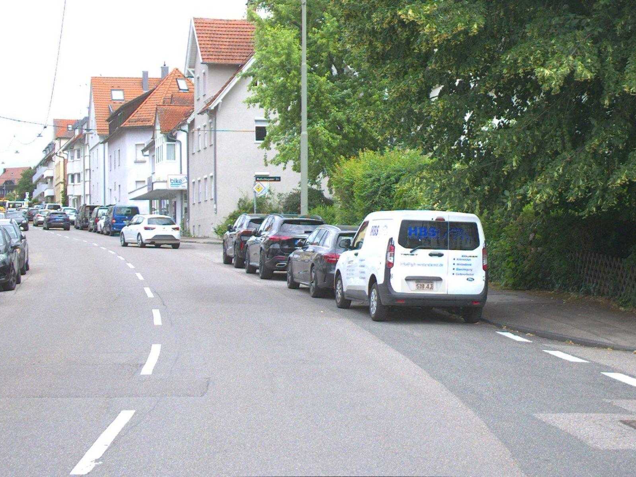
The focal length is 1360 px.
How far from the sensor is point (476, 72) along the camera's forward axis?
855 inches

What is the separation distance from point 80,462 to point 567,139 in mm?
14090

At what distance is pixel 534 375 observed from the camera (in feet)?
49.6

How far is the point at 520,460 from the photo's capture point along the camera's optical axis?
924 cm

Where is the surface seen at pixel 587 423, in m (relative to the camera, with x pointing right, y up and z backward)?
(2.19, -1.49, -11.02)

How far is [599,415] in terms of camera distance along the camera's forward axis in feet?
38.3

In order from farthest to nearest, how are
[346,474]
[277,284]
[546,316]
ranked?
[277,284] → [546,316] → [346,474]

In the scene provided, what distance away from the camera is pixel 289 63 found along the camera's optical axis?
5589cm

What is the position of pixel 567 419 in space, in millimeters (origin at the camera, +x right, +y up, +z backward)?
(2070, -1495, -11296)

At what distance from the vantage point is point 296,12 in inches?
2288

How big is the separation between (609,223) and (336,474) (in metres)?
17.4

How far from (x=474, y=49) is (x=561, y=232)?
18.6ft

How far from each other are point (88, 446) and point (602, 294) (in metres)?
16.5

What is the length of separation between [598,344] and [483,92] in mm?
5570

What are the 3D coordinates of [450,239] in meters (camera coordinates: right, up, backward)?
(2.07, -0.01, -21.27)

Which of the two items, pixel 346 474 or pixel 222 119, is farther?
pixel 222 119

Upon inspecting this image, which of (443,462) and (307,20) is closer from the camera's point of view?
(443,462)

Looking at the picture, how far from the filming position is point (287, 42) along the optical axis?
56.4 meters

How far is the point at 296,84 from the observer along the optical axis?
2213 inches

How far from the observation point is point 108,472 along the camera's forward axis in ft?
28.0

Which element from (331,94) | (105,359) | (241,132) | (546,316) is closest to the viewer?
(105,359)

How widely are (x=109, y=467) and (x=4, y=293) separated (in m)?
17.3

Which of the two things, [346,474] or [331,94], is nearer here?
[346,474]
